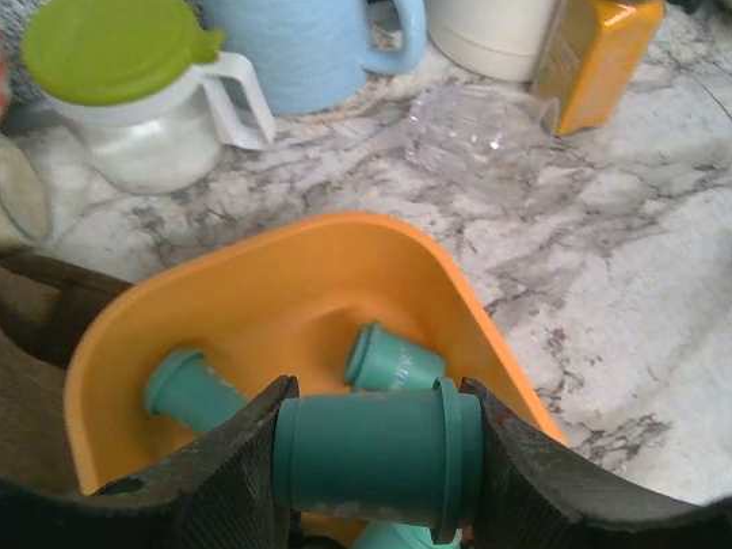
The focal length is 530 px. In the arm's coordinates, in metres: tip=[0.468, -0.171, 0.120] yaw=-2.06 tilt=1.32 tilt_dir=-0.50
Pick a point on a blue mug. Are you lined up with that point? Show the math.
Blue mug: pixel (308, 45)
Going straight down, the gripper lands at: (362, 464)
Gap right in the picture ≈ -0.034 m
Gap up in the picture ≈ 0.222 m
Picture right, in the arm's axes = (cos(yaw), sin(yaw)) = (cos(-2.06), sin(-2.06)) = (-0.470, -0.883)
Picture up, in the arm's axes = (-sin(yaw), cos(yaw)) = (0.883, -0.470)
Move = gap right × picture right + gap up × picture up = -0.034 × (-0.470, -0.883) + 0.222 × (0.883, -0.470) = (0.212, -0.074) m
Target = tip + move = (0.468, -0.171) + (0.212, -0.074) = (0.680, -0.245) m
Length of the move = √(0.212² + (-0.074)²) = 0.225 m
Lined up (within 0.02 m)? 0.225 ≥ 0.02, so no
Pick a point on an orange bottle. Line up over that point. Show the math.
Orange bottle: pixel (602, 34)
Going straight down, the gripper lands at: (362, 464)
Gap right in the picture ≈ 0.123 m
Gap up in the picture ≈ 0.208 m
Picture right, in the arm's axes = (cos(yaw), sin(yaw)) = (cos(-2.06), sin(-2.06)) = (-0.470, -0.883)
Picture up, in the arm's axes = (-sin(yaw), cos(yaw)) = (0.883, -0.470)
Move = gap right × picture right + gap up × picture up = 0.123 × (-0.470, -0.883) + 0.208 × (0.883, -0.470) = (0.126, -0.206) m
Target = tip + move = (0.468, -0.171) + (0.126, -0.206) = (0.594, -0.377) m
Length of the move = √(0.126² + (-0.206)²) = 0.241 m
Lined up before moving (within 0.02 m)? 0.241 ≥ 0.02, so no
